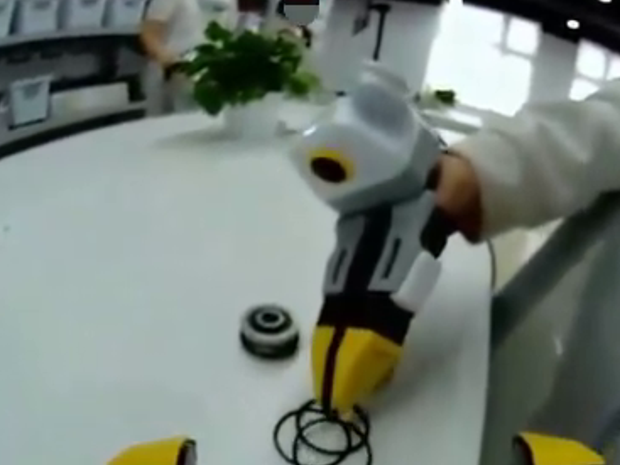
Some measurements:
Q1. Rebuilding this photo as paper cutout layers, should the potted plant at (247, 70) be placed in front of the metal wheel at (269, 332)?
a) no b) yes
A1. a)

Q2. If the lens is focused on the metal wheel at (269, 332), should I tell the photographer to turn the focus nearer or farther to sharpen the potted plant at (247, 70)?
a) nearer b) farther
A2. b)

